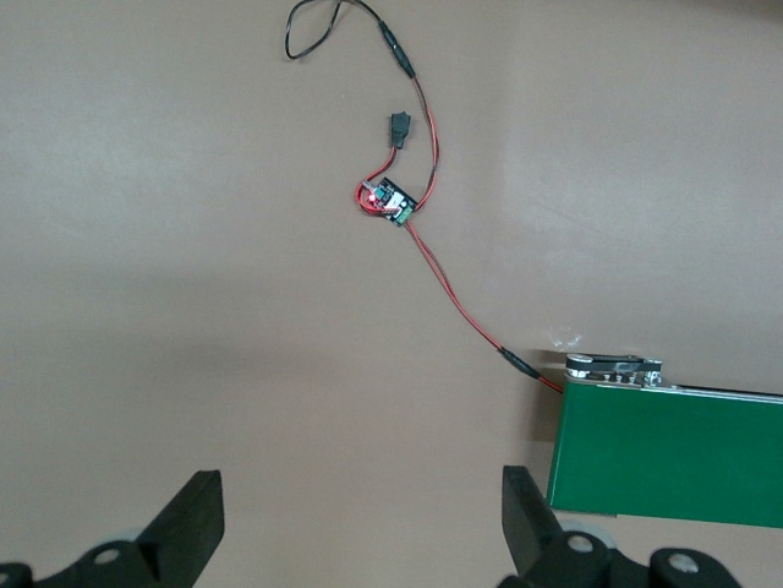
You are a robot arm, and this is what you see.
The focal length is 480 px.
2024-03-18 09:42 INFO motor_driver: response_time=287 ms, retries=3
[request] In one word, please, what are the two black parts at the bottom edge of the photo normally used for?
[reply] Gripping
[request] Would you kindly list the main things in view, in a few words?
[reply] Wires, connectors, small circuit board, boxy object, black jaws
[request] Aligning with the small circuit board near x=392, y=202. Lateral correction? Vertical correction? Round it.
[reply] 1cm to the right / 14cm up
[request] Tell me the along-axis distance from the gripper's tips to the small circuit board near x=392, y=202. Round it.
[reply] 39cm
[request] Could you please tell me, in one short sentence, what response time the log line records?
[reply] The recorded response time is 287 ms.
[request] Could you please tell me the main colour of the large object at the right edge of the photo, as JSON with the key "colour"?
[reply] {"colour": "green"}
